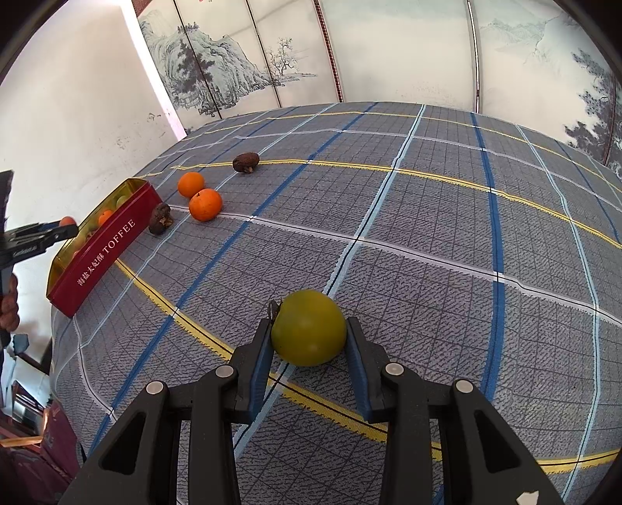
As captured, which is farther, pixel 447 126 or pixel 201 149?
pixel 201 149

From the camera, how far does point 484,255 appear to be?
134mm

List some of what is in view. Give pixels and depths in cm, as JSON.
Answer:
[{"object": "round yellow-green fruit", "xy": [308, 326], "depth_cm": 9.7}]

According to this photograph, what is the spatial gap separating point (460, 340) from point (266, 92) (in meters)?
1.370

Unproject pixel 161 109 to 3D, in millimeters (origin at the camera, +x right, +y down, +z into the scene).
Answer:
(-1188, -1237, 1347)

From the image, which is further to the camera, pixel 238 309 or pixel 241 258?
pixel 241 258

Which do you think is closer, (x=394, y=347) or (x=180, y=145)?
(x=394, y=347)

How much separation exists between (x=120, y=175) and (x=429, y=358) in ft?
6.569

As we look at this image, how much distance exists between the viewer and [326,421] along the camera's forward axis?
0.323 ft

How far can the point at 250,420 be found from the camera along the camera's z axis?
6.3 cm

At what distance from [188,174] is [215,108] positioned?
1.397 meters

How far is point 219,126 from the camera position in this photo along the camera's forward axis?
0.606m

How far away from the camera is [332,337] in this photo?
99 millimetres

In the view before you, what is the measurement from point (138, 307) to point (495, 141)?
48.9 centimetres

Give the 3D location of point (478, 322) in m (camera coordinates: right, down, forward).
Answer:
(0.096, 0.033, 0.108)

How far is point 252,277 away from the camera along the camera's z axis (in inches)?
6.66

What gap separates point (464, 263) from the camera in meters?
0.135

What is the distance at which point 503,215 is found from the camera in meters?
0.151
